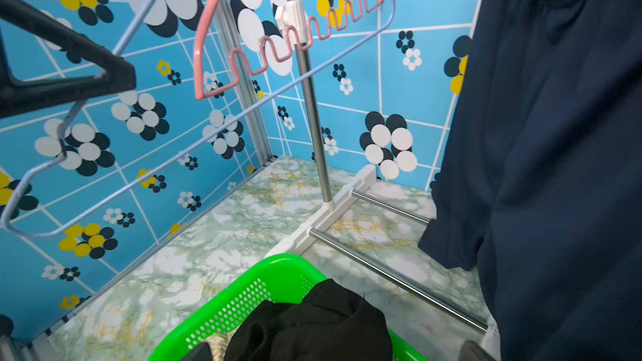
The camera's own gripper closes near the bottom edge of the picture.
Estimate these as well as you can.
The forward offset of the basket seen at <283, 277> from the gripper's fingertips along the gripper's axis is 288 mm.
The lateral shift required before the jaws line up with the basket seen at <283, 277> is 83 mm left.
